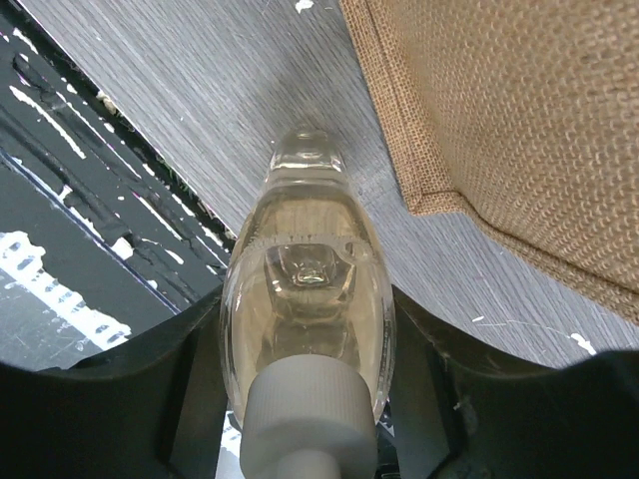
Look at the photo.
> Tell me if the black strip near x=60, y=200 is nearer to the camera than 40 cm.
Yep
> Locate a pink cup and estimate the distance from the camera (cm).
I can't see the pink cup here.
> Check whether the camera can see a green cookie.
Nope
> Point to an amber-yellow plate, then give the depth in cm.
I can't answer that: there isn't an amber-yellow plate in the photo.
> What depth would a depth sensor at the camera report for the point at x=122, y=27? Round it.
Around 20 cm
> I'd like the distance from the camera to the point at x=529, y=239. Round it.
Around 14 cm
